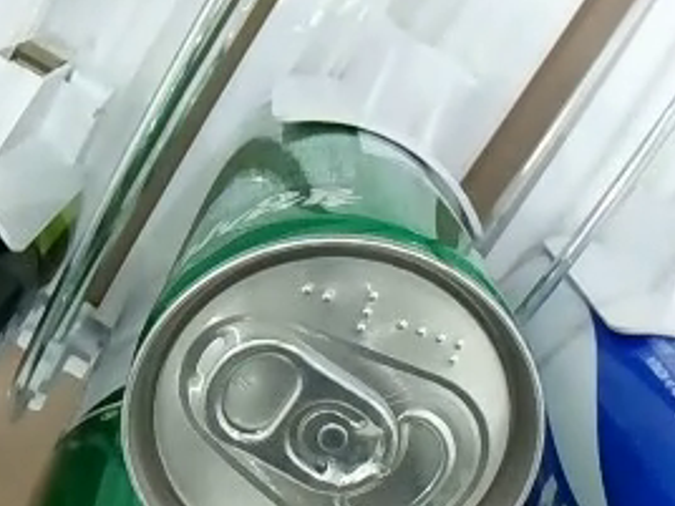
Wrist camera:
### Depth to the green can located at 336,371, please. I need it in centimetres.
About 10.3 centimetres.

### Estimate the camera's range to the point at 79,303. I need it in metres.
About 0.238 metres.

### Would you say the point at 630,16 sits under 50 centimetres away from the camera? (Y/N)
Y.

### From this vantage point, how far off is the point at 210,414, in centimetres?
About 10.4 centimetres.

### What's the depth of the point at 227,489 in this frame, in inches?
About 4.2 inches.

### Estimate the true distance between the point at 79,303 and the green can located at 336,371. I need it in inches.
About 6.0 inches.

